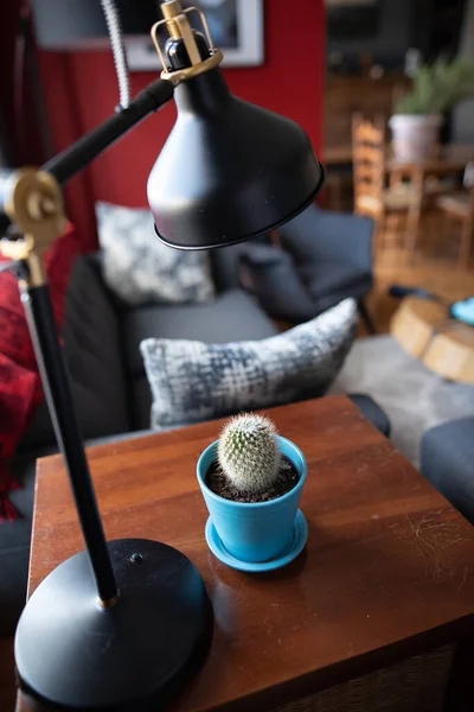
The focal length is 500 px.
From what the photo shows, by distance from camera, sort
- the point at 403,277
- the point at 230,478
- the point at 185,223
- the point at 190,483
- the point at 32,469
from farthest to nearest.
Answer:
the point at 403,277
the point at 32,469
the point at 190,483
the point at 230,478
the point at 185,223

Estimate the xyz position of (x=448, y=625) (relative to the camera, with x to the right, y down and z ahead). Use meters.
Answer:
(0.28, 0.36, 0.66)

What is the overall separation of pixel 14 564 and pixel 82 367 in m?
0.61

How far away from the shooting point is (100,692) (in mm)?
555

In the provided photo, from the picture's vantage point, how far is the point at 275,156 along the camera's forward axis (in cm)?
51

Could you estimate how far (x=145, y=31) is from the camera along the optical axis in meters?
1.76

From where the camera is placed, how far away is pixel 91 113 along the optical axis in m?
2.74

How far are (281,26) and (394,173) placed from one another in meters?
1.97

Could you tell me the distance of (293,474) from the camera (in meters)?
0.75

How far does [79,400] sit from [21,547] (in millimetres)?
389

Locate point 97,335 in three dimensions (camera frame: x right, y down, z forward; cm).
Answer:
(-50, -7, 177)

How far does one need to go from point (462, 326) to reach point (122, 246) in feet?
4.84

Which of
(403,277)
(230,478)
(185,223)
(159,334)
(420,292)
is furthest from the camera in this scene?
(403,277)

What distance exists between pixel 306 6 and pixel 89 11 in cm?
152

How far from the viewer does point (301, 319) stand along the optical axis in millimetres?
2449

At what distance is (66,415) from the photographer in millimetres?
484

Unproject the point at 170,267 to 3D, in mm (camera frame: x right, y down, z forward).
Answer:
(-297, -391, 2195)

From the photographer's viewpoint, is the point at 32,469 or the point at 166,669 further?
the point at 32,469

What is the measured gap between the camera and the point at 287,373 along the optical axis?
1113mm

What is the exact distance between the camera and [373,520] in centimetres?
83

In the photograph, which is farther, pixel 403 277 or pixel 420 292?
pixel 403 277

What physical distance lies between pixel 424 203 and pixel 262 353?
11.2 feet

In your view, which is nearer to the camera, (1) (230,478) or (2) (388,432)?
(1) (230,478)
